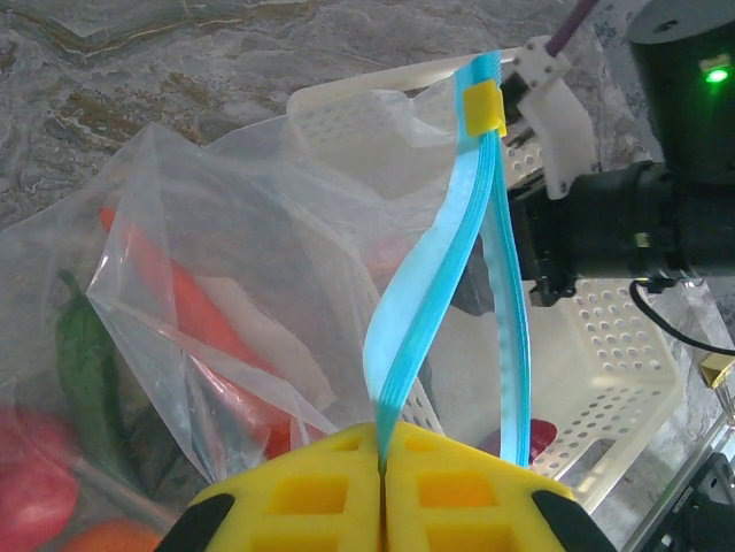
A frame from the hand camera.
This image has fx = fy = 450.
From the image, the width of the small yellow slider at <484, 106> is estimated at 1.1cm.
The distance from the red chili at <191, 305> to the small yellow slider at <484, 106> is 22.5cm.
